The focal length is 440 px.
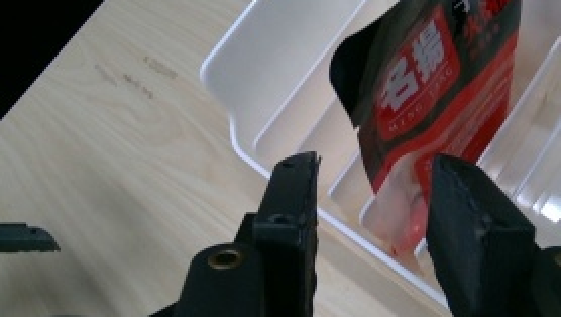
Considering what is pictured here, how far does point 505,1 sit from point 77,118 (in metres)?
0.383

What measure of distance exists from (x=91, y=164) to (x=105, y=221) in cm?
6.0

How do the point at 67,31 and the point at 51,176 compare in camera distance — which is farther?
the point at 67,31

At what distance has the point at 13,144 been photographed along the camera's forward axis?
1.488 ft

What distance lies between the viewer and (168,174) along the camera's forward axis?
0.349 meters

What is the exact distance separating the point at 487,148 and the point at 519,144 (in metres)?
0.057

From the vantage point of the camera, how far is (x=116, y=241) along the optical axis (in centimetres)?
34.6

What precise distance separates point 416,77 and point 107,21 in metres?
0.410

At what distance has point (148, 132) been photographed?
14.83 inches

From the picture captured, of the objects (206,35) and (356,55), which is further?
(206,35)

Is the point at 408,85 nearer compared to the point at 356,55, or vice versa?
the point at 356,55

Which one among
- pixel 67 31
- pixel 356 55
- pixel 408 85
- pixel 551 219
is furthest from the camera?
pixel 67 31

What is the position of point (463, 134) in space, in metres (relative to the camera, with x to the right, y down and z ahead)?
(0.075, -0.010, 0.173)

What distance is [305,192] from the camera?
0.276 feet

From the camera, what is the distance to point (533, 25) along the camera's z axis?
0.654 feet

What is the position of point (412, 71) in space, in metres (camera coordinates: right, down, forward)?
(0.044, -0.029, 0.141)

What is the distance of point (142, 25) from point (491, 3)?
363mm

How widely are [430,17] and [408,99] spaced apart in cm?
2.8

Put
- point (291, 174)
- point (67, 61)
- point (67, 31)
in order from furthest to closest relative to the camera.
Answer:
1. point (67, 31)
2. point (67, 61)
3. point (291, 174)

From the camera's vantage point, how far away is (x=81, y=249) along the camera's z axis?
35.8 cm

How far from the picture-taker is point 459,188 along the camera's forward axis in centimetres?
8.1

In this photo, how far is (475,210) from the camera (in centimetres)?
7.3

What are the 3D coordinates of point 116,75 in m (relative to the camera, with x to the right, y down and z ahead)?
(-0.152, -0.077, 0.427)
